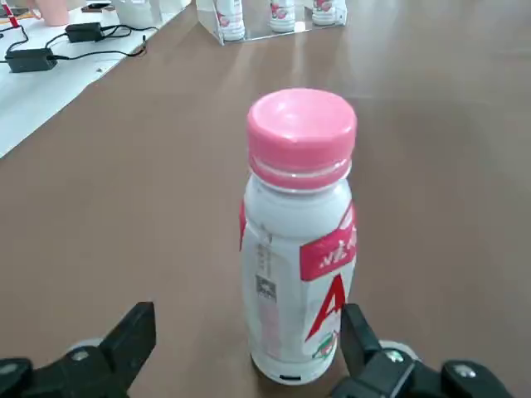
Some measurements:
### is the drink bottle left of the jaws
no

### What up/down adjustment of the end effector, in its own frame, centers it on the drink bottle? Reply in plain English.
A correction of 3 cm up.

